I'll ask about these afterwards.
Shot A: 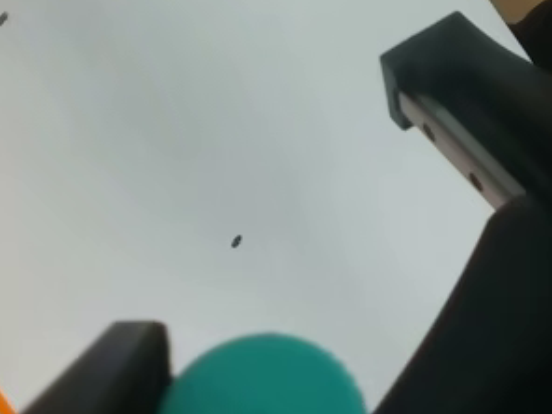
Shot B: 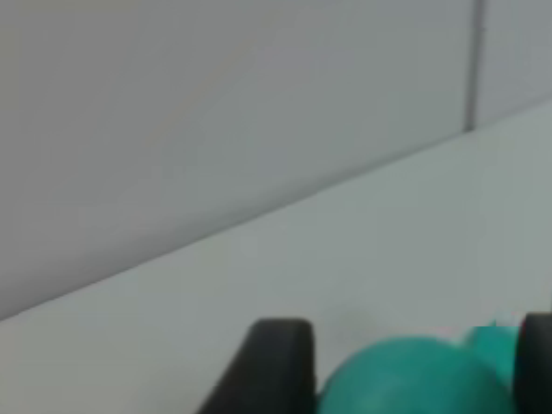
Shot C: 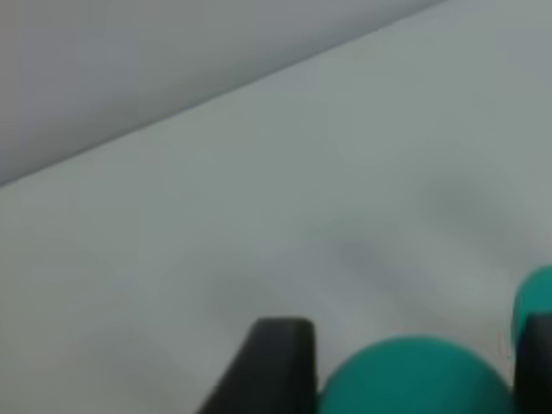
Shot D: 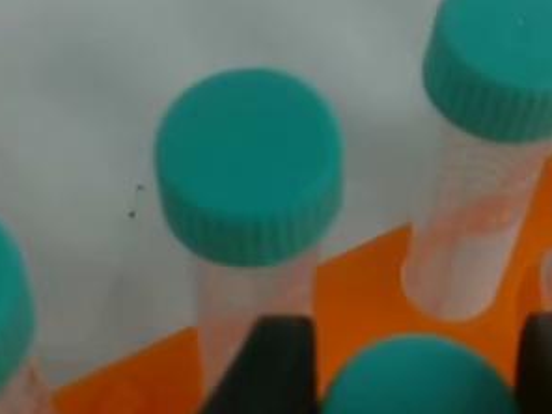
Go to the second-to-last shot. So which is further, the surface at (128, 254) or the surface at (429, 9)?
The surface at (429, 9)

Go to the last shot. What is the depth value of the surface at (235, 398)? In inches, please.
4.0 inches

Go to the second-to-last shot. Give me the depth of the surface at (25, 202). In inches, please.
17.3 inches

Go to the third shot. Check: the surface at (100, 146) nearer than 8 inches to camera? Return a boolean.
False

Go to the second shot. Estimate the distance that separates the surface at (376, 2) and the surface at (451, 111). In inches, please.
4.0 inches

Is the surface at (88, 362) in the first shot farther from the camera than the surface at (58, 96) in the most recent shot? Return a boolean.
False

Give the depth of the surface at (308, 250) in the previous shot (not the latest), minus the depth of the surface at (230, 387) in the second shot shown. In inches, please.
12.2 inches

